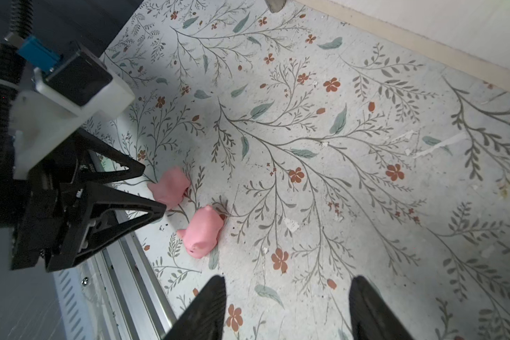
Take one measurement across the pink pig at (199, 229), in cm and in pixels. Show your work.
Physical size ≈ 3.2 cm
Opposite edges: (190, 221), (215, 244)
Size in pixels = √((215 − 190)² + (244 − 221)²) = 34 px
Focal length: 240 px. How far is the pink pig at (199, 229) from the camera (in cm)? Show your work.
Distance = focal length × physical size ÷ size in pixels = 240 × 3.2 ÷ 34 = 22.6 cm
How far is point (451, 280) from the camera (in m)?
0.163
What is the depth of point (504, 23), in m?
0.138
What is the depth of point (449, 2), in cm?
15.5
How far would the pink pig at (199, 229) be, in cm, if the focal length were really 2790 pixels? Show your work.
Distance = focal length × physical size ÷ size in pixels = 2790 × 3.2 ÷ 34 = 262.6 cm
